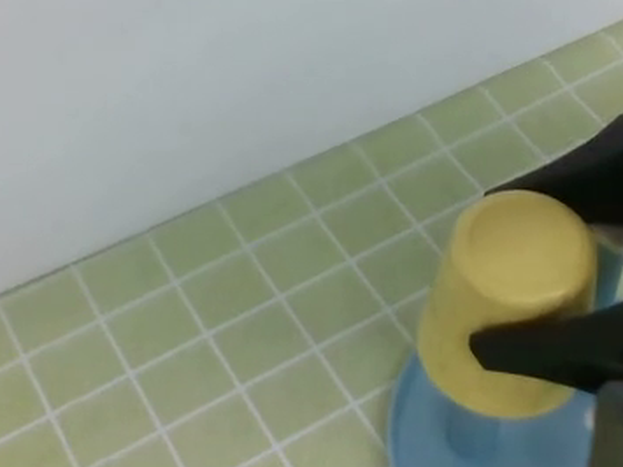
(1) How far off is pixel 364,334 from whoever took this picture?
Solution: 0.622 m.
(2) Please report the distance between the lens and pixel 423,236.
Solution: 0.660 m.
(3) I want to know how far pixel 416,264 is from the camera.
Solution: 0.649 m.
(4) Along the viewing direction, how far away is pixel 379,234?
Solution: 0.664 m.
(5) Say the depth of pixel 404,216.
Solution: 0.671 m.
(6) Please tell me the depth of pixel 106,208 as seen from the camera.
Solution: 0.650 m.
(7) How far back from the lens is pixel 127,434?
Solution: 0.596 m.
